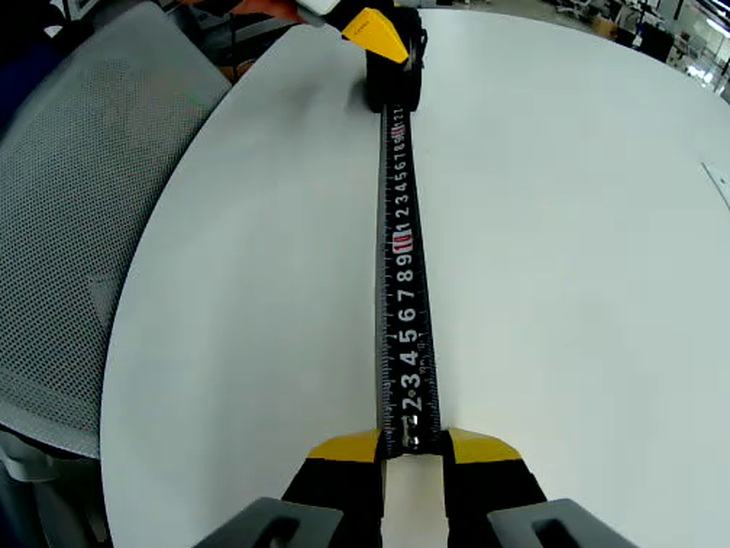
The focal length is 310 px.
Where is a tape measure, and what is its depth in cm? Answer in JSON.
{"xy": [409, 409], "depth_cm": 11.7}
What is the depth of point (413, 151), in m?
0.204
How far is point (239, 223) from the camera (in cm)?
18.3
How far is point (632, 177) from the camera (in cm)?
19.7
